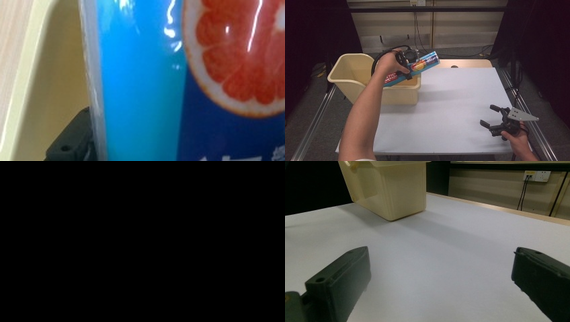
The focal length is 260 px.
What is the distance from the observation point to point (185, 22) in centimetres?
5.4

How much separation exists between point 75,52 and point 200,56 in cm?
9.9

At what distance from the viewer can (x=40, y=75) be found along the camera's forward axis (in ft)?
0.42

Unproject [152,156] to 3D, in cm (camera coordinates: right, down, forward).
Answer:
(0.3, 1.8, 6.2)

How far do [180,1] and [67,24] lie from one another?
3.48 inches

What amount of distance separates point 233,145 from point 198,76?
0.061 feet

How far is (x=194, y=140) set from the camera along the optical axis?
5.9 cm

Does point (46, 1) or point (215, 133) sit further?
point (46, 1)

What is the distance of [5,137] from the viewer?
0.13 meters

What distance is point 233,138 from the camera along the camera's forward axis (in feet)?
0.19

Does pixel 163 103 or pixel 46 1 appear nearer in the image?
pixel 163 103

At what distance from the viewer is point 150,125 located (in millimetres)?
60

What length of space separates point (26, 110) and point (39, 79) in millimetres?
16

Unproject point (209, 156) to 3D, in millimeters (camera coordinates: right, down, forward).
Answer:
(16, 18, 59)

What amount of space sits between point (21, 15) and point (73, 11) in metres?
0.23

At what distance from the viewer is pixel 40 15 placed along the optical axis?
0.12m

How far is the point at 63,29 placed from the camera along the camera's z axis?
0.13 m

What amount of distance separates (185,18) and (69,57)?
0.10 meters

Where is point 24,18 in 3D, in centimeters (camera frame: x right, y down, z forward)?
(-13.4, -7.0, 31.8)

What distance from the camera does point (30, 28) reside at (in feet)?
0.41
